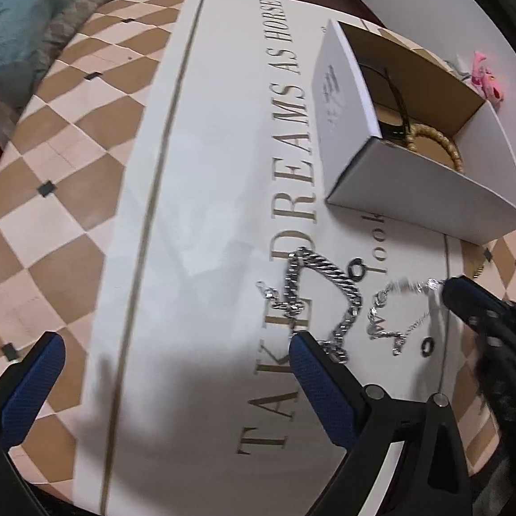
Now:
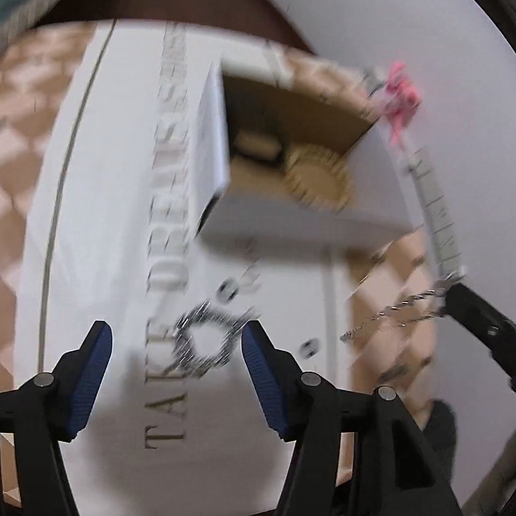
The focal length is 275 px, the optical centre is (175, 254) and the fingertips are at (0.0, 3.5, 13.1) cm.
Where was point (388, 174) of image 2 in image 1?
[505, 155]
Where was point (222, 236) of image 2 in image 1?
[350, 206]
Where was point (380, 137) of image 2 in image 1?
[493, 115]
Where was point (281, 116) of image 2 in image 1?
[401, 84]
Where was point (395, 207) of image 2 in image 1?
[514, 191]
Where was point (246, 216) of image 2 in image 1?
[385, 180]
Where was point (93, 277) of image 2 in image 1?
[204, 240]
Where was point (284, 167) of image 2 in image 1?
[407, 137]
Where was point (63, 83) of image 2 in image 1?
[160, 35]
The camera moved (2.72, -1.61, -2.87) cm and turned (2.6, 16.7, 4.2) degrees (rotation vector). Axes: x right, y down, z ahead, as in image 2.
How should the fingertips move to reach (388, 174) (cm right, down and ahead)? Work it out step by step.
Match in image 1: (505, 155)
Lens distortion: too large to triangulate
Depth ≈ 19.3 cm
Right of the camera ≈ 20.1 cm
Down from the camera ≈ -7.6 cm
From the fingertips = (right, down, depth) - fingertips = (20.1, -7.6, 19.3) - (0.0, 3.5, 13.1) = (20.1, -11.1, 6.2) cm
Is that point where the fingertips would close? no
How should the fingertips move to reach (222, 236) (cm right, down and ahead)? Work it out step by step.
Match in image 1: (350, 206)
Lens distortion: too large to triangulate
Depth ≈ 18.8 cm
Right of the camera = (x - centre x) * depth / focal length = (222 - 175) * 18.8 / 275 = 3.2 cm
Down from the camera = (y - centre y) * depth / focal length = (236 - 254) * 18.8 / 275 = -1.2 cm
From the fingertips = (right, down, depth) - fingertips = (3.2, -1.2, 18.8) - (0.0, 3.5, 13.1) = (3.2, -4.7, 5.7) cm
Is that point where the fingertips would close? no
